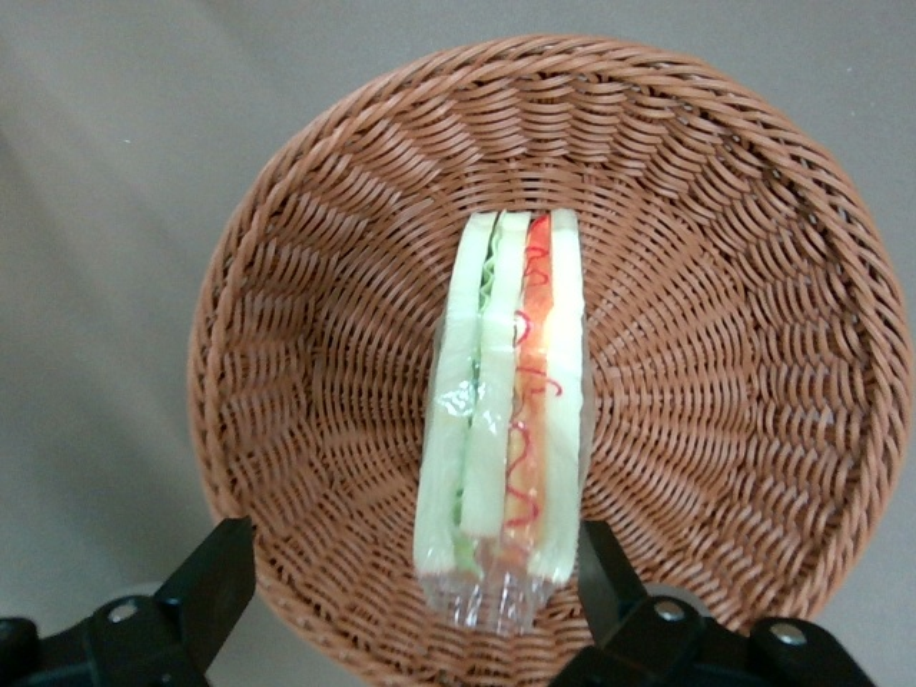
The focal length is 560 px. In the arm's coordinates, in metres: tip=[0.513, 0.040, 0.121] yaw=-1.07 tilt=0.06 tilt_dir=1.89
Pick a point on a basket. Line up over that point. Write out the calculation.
Basket: at (749, 339)
Where the gripper would land: (424, 515)
Error right in the picture ≈ 0.143 m
Error up in the picture ≈ 0.040 m
Picture right, in the arm's axes = (cos(yaw), sin(yaw)) = (cos(-1.07), sin(-1.07)) = (0.480, -0.877)
Picture up, in the arm's axes = (-sin(yaw), cos(yaw)) = (0.877, 0.480)
Move = error right × picture right + error up × picture up = 0.143 × (0.480, -0.877) + 0.040 × (0.877, 0.480) = (0.104, -0.106) m
New position = tip + move = (0.513, 0.040) + (0.104, -0.106) = (0.617, -0.066) m
Distance to move = √(0.104² + (-0.106)²) = 0.148 m
Lined up already (within 0.02 m)? 0.148 ≥ 0.02, so no
